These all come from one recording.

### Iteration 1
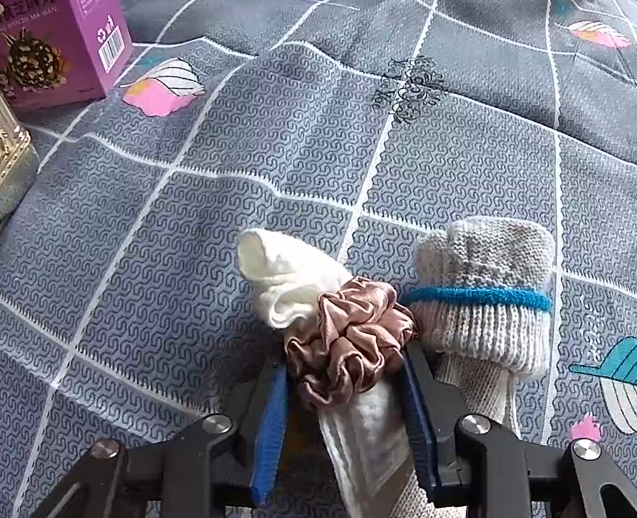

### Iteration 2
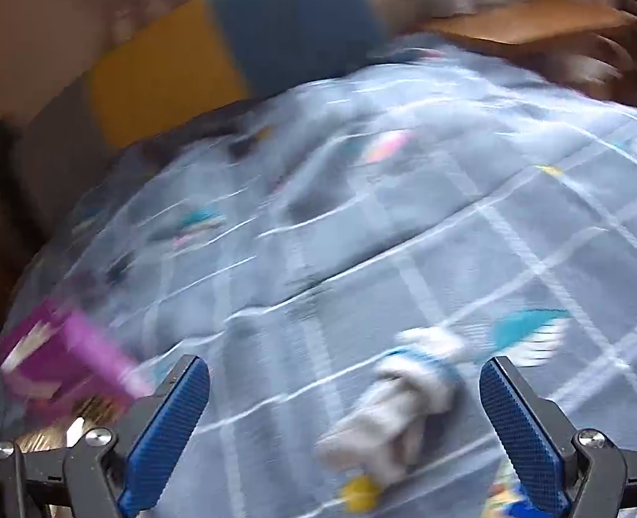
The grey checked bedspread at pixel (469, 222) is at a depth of 14.3 in.
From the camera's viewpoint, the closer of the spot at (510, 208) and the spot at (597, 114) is the spot at (510, 208).
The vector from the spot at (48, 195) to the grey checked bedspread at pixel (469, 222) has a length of 43.7 in.
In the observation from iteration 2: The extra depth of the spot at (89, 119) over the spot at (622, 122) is 17.9 in.
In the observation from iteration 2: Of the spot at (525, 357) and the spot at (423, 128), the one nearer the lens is the spot at (525, 357).
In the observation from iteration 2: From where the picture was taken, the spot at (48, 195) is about 35.5 in away.
